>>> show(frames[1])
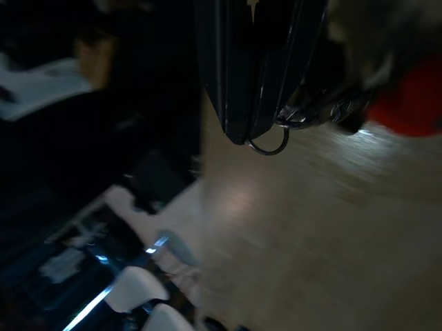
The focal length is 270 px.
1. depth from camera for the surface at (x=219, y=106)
Around 0.083 metres.
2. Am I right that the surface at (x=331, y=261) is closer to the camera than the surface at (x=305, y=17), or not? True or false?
False.
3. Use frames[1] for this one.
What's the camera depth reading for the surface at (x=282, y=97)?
Around 0.081 metres.
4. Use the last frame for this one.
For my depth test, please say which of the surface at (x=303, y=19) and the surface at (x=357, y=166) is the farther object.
The surface at (x=357, y=166).
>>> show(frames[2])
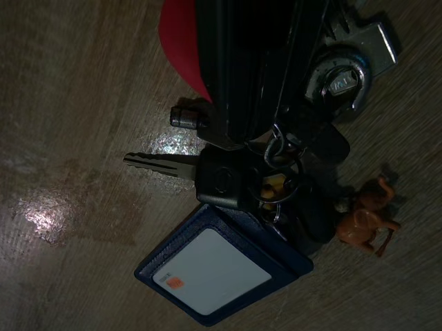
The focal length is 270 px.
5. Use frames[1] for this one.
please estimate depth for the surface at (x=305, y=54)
Around 0.069 metres.
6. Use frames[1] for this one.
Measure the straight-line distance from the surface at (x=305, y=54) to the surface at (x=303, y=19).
Around 0.009 metres.
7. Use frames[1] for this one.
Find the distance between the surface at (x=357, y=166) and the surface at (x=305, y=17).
Around 0.168 metres.
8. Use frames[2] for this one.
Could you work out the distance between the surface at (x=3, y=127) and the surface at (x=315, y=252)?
Around 0.189 metres.
